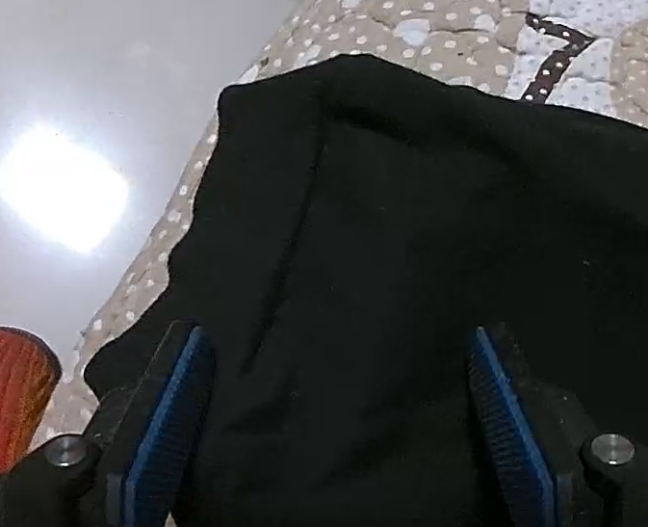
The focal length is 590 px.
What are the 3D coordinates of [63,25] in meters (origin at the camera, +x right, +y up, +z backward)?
(-0.250, 0.217, -0.489)

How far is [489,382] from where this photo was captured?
0.342ft

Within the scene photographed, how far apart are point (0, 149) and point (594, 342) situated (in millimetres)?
489

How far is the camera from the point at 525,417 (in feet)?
0.290

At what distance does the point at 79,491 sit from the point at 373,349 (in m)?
0.070

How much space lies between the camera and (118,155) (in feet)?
1.580

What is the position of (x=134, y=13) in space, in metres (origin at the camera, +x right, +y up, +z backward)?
(-0.183, 0.232, -0.507)

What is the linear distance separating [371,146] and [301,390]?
0.207 feet

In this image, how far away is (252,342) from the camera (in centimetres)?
12.8

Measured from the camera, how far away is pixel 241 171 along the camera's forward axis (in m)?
0.151

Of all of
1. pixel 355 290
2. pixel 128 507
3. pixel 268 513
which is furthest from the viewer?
pixel 355 290

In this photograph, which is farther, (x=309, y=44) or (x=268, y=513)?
(x=309, y=44)

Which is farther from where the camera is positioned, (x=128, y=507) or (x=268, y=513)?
(x=268, y=513)

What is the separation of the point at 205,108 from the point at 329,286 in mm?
411

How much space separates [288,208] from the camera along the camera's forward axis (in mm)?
143

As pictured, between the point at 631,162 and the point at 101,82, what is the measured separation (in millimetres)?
468

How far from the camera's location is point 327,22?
7.91 inches

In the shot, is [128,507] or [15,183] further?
[15,183]

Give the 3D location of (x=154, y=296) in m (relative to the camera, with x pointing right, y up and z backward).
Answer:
(-0.050, -0.010, -0.170)

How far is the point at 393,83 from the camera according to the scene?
0.482 ft

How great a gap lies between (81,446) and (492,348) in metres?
0.074

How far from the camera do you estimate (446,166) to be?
0.144m

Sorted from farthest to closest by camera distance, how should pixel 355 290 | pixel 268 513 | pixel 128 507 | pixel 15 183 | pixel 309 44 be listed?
pixel 15 183
pixel 309 44
pixel 355 290
pixel 268 513
pixel 128 507
